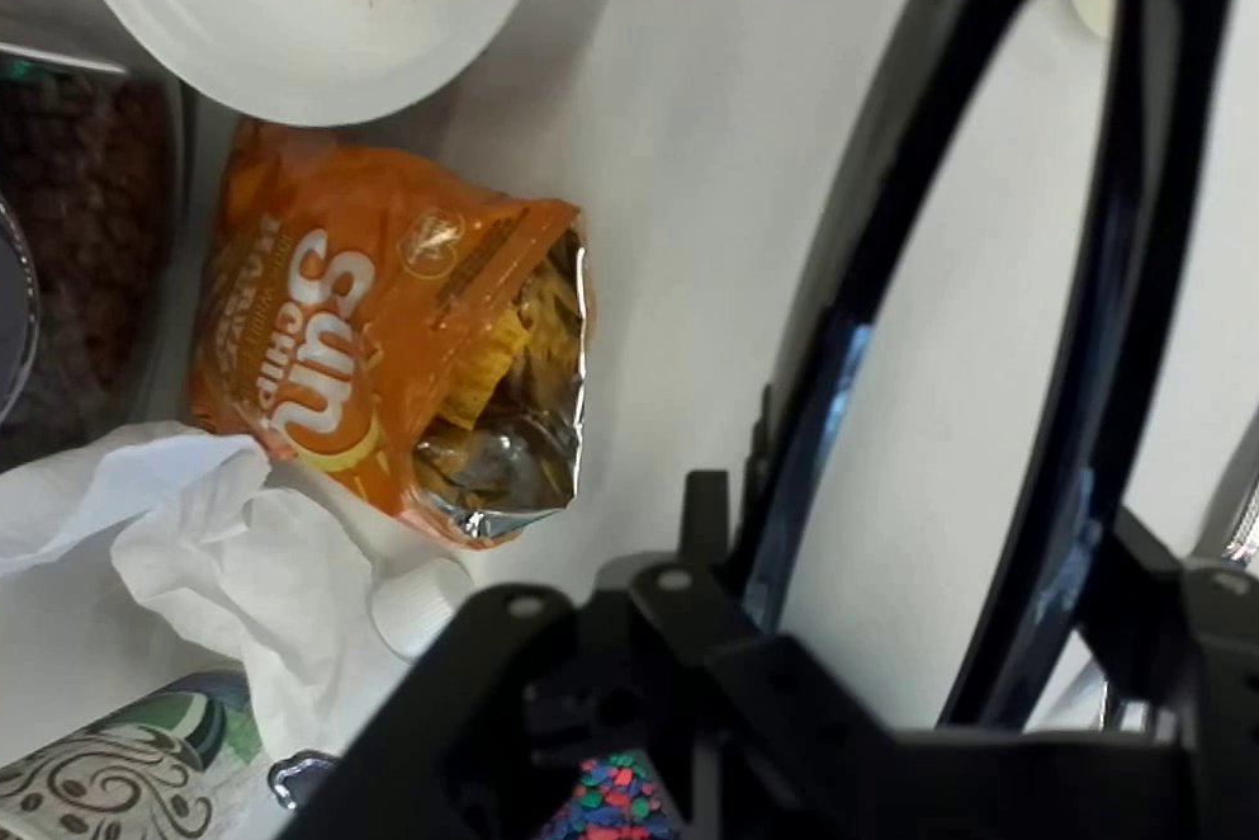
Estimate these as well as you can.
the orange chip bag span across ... 12.3 cm
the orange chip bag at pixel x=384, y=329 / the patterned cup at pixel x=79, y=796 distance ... 19.9 cm
